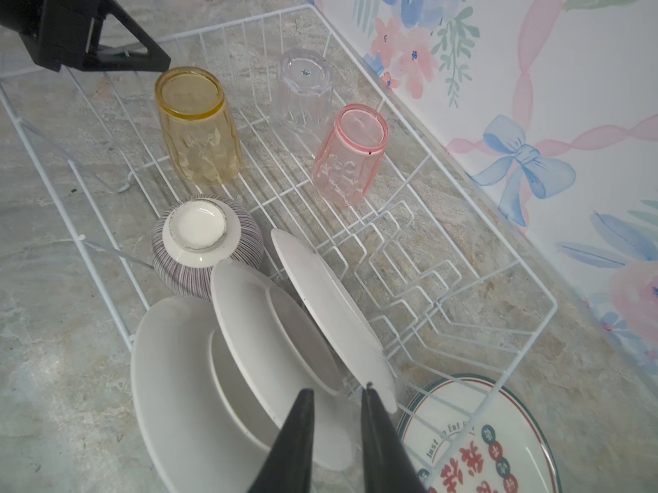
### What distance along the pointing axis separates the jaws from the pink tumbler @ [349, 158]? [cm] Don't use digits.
twenty-five centimetres

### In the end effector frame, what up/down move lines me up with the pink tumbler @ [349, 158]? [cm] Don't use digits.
up by three centimetres

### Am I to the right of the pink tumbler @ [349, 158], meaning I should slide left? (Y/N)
N

